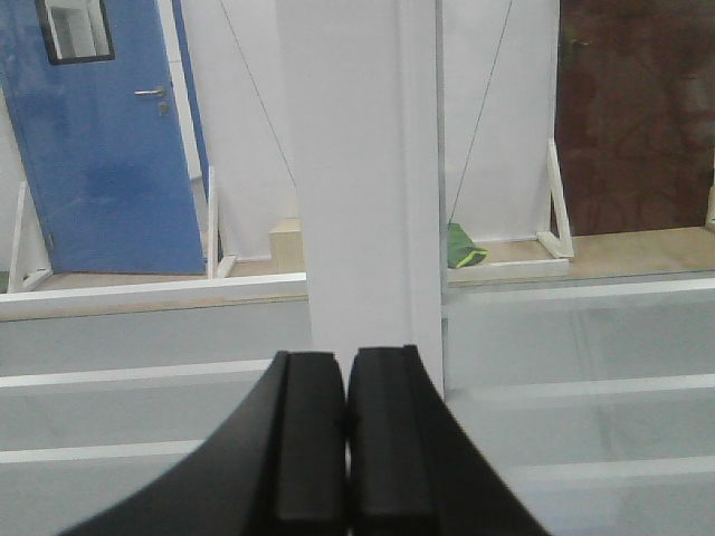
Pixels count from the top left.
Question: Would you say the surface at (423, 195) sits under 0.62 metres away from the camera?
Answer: Yes.

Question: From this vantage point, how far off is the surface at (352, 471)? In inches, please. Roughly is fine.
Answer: 3 inches.

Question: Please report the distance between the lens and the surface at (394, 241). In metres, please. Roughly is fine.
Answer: 0.33 metres.

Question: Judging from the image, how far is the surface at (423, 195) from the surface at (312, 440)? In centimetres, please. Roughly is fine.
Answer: 25 centimetres.

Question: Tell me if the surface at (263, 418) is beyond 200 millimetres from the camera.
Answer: No.

